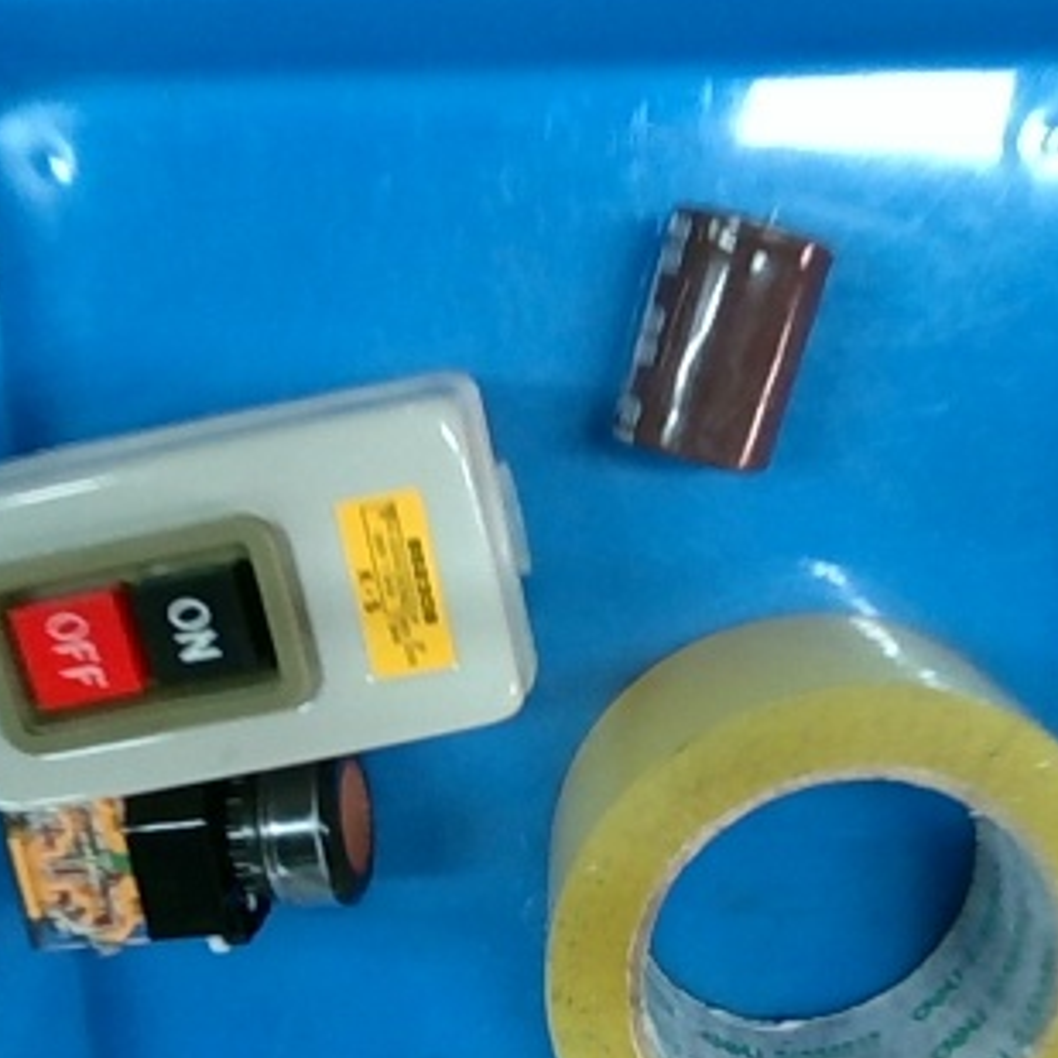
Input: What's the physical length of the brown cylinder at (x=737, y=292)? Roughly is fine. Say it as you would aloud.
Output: four centimetres
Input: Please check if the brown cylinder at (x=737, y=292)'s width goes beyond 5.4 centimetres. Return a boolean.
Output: false
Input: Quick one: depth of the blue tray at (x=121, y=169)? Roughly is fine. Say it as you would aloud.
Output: twenty-five centimetres
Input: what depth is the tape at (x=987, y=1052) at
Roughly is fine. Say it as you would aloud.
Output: twenty-five centimetres
